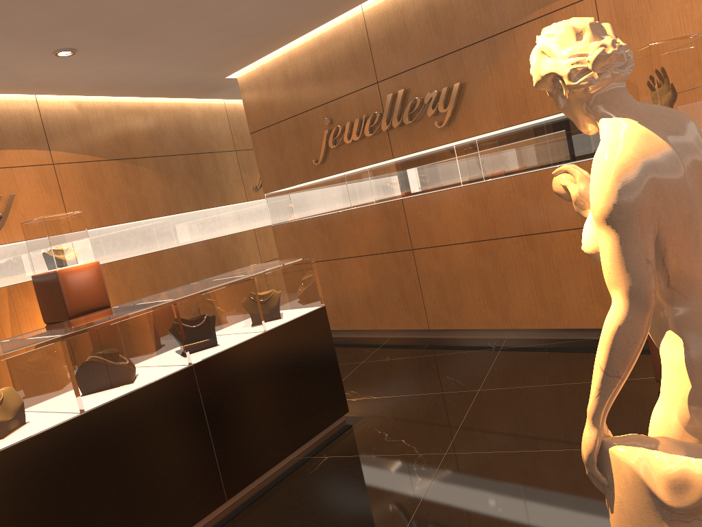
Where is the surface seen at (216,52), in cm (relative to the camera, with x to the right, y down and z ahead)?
(-137, -216, 624)

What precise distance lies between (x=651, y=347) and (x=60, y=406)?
10.8 feet

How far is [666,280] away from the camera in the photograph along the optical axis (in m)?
1.29

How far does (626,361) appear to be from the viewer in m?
1.25

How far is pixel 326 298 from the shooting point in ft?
23.4

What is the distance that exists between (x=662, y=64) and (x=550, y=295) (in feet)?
7.69

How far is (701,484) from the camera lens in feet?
3.92

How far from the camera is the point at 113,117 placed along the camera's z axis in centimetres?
716

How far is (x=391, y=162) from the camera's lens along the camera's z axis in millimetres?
6009

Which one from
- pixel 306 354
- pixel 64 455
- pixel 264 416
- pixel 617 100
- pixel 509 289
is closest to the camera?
pixel 617 100

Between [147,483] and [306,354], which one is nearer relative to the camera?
[147,483]

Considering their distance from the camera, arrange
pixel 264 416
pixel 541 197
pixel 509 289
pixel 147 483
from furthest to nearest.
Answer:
1. pixel 509 289
2. pixel 541 197
3. pixel 264 416
4. pixel 147 483

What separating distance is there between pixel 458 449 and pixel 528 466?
1.58 feet

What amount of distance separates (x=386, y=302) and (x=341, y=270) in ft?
2.29

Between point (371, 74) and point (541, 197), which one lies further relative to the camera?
point (371, 74)

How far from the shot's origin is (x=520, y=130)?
5.00m

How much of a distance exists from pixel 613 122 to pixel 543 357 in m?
3.83

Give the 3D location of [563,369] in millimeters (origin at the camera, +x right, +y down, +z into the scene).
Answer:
(1557, 777, 4462)

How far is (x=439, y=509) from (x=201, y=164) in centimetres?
633

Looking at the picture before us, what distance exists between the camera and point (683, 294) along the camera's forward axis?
1.30 metres

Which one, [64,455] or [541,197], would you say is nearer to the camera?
[64,455]

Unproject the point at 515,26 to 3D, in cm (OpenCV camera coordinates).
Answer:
(131, -188, 483)

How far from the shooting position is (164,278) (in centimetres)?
747
